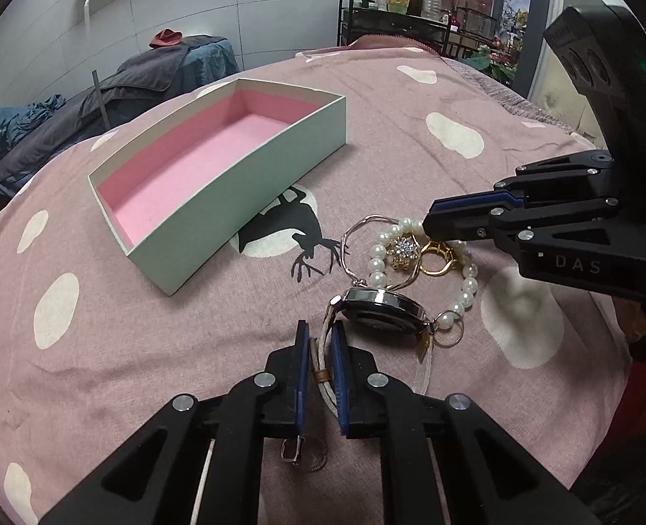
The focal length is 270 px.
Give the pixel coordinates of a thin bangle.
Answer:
[354, 243]

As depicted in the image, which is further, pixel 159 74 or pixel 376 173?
pixel 159 74

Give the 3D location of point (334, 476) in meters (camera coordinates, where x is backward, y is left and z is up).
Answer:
(-0.089, -0.005, -0.094)

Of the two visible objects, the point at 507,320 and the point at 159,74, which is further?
the point at 159,74

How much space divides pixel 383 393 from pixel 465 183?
0.593ft

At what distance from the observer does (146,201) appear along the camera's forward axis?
0.203 metres

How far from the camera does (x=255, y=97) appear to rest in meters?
0.249

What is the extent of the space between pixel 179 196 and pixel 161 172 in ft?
0.182

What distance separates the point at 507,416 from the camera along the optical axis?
9.3 cm

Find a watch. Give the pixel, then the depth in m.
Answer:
(384,313), 0.113 m

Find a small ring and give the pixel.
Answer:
[311, 456]

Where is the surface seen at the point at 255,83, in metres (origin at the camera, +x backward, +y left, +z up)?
(-0.231, 0.071, 0.190)

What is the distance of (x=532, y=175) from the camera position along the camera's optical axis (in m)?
0.115

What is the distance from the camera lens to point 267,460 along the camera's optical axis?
9.4 centimetres

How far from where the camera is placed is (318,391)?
4.49 inches

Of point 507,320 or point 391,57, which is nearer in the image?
point 507,320

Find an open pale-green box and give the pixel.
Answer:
(249, 187)

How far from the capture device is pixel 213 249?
6.48 inches

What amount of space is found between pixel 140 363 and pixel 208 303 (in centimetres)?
5.6

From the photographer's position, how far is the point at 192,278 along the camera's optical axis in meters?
0.158

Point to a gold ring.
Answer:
[439, 261]

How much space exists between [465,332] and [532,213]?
7.0 centimetres
